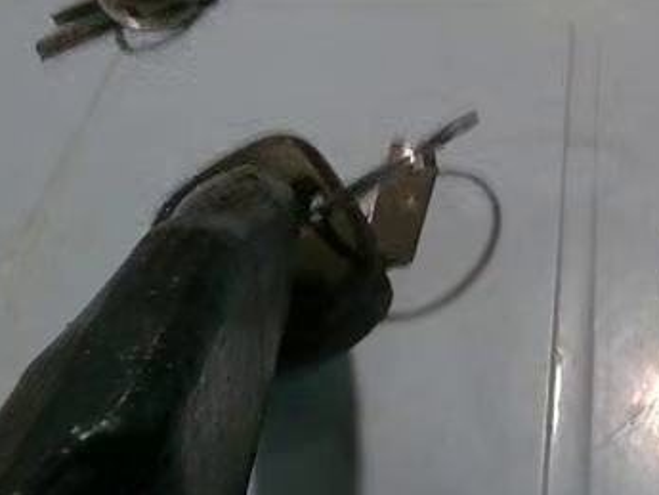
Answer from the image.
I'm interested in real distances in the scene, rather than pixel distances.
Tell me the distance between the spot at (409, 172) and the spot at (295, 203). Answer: 0.03 m.
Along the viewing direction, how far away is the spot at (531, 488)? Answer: 0.10 m.
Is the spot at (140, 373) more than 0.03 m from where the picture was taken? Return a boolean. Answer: True
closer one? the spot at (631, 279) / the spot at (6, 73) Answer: The spot at (631, 279).
